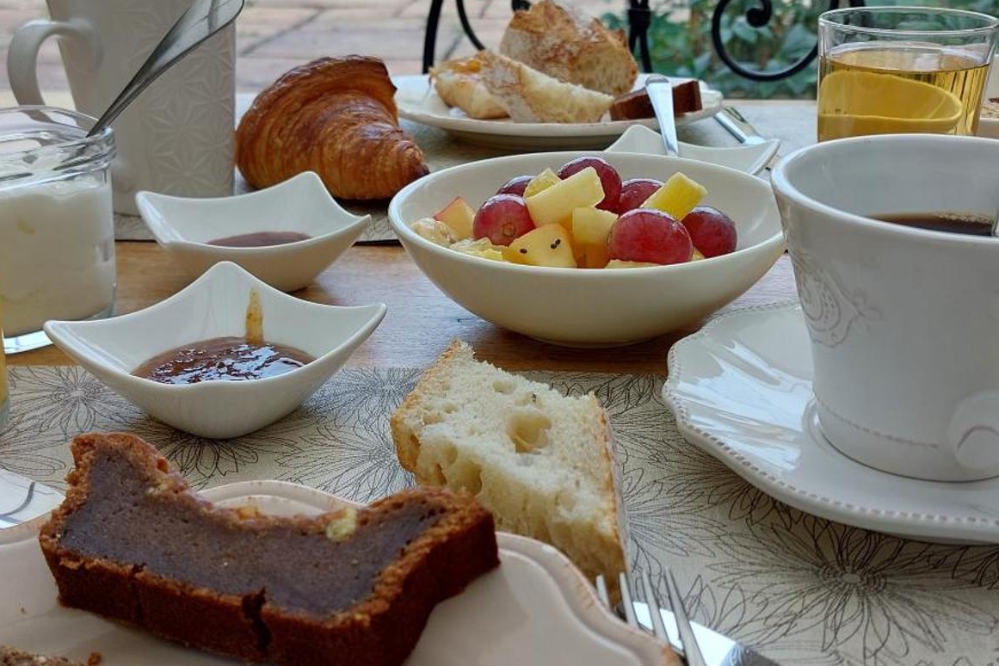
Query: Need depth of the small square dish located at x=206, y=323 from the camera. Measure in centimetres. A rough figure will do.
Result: Its depth is about 57 centimetres.
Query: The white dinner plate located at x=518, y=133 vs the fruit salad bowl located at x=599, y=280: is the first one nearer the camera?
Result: No
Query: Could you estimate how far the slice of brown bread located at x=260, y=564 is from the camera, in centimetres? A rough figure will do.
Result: About 42 centimetres.
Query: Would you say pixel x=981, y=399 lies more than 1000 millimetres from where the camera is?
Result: No
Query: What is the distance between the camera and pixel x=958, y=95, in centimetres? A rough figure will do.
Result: Close to 66 centimetres.
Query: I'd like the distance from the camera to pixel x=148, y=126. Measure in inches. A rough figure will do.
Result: 28 inches or so.
